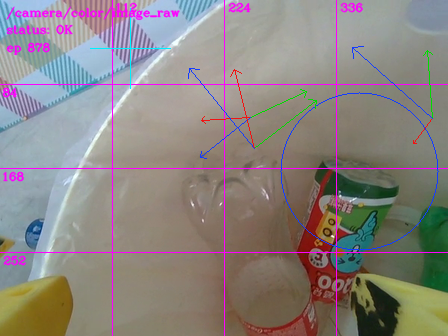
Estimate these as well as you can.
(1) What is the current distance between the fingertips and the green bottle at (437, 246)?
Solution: 20.7 cm
